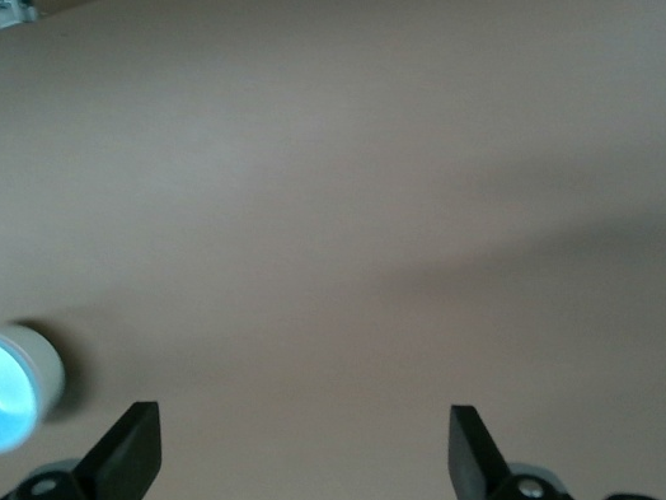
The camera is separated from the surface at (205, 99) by 440 millimetres.
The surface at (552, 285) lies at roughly 433 millimetres from the camera.
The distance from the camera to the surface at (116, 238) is 480 millimetres.
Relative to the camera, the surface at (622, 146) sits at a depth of 403 millimetres.
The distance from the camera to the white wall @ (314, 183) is 443 millimetres.
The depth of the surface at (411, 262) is 446 millimetres.
